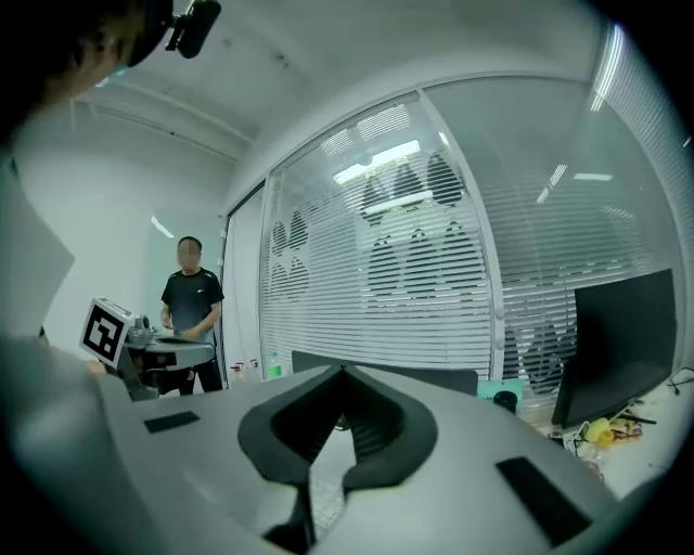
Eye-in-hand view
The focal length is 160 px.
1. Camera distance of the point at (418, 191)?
591 millimeters.
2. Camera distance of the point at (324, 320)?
771 millimeters.
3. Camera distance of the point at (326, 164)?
854 millimeters.
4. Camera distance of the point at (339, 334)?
719 millimeters.
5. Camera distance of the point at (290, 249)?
951 millimeters.
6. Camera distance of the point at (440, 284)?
525 millimeters.
